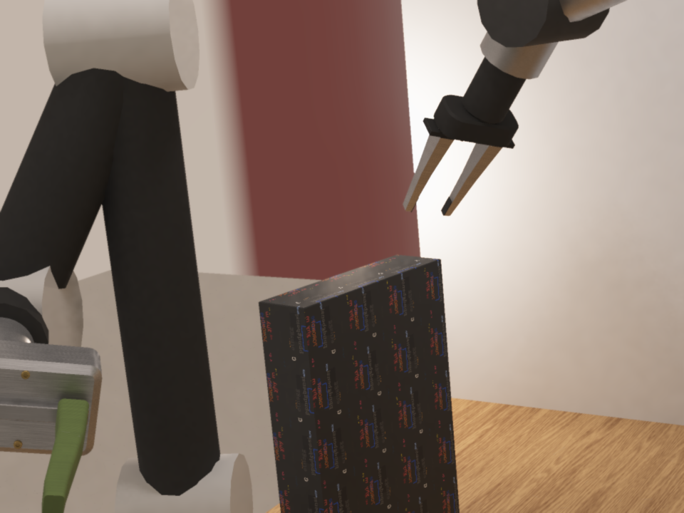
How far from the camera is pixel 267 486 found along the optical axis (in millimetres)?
3758

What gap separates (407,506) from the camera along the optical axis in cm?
114.3

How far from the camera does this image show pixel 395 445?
112.2 centimetres

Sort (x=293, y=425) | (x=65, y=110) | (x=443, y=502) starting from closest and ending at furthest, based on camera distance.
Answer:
1. (x=65, y=110)
2. (x=293, y=425)
3. (x=443, y=502)

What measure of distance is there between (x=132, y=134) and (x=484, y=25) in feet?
1.382

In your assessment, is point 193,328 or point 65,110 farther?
point 193,328

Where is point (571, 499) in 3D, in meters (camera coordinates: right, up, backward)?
(0.249, -0.263, -1.298)

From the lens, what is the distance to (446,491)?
119.0 cm

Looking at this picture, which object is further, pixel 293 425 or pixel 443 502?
pixel 443 502

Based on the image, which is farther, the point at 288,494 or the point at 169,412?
the point at 288,494

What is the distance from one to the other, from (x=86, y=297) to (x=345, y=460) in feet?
18.574

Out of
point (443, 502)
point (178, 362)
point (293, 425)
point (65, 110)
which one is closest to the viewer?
point (65, 110)

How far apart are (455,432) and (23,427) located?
90.2cm

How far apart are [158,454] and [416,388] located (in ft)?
1.082

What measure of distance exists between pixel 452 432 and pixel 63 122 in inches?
21.58

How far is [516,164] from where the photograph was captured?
1.521 metres

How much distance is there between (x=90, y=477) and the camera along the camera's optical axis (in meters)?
3.967

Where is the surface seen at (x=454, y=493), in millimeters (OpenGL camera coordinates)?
(113, -237, -1201)

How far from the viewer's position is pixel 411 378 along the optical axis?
3.719ft

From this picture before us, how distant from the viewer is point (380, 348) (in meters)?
1.095

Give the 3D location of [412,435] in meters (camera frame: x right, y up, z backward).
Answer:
(0.068, -0.171, -1.142)

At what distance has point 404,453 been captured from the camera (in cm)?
113.4

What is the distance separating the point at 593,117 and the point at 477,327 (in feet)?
1.077
